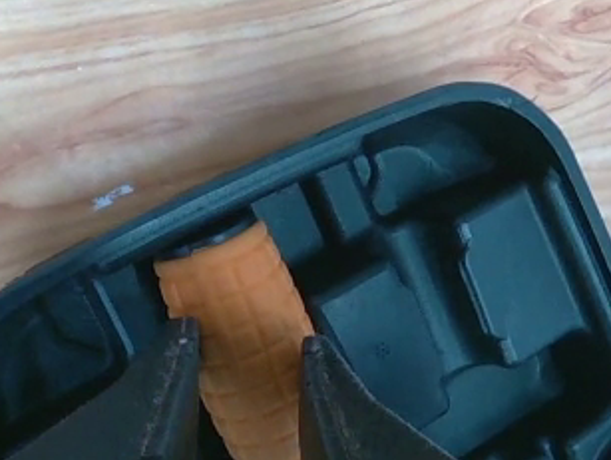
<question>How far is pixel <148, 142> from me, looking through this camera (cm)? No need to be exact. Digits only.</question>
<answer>17</answer>
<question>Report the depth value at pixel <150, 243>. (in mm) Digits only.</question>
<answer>144</answer>
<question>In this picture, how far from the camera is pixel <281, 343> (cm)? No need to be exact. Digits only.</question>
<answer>15</answer>
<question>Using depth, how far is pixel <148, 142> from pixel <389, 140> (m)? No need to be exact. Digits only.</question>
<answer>0.05</answer>
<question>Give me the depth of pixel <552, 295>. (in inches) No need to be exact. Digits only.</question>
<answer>7</answer>
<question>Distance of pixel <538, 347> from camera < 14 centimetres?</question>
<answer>no</answer>
